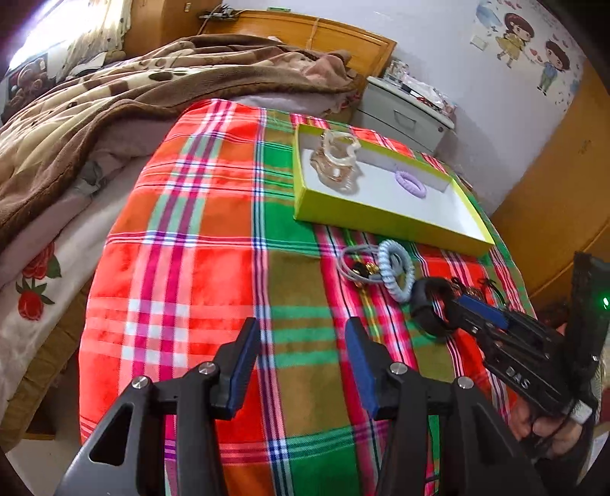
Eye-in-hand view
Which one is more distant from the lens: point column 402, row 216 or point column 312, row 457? point column 402, row 216
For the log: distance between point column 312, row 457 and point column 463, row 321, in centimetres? 15.1
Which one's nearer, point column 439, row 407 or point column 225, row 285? point column 439, row 407
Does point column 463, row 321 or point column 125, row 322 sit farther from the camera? point column 463, row 321
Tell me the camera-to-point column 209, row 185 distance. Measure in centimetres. 19.7
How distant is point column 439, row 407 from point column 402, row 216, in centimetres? 16.9
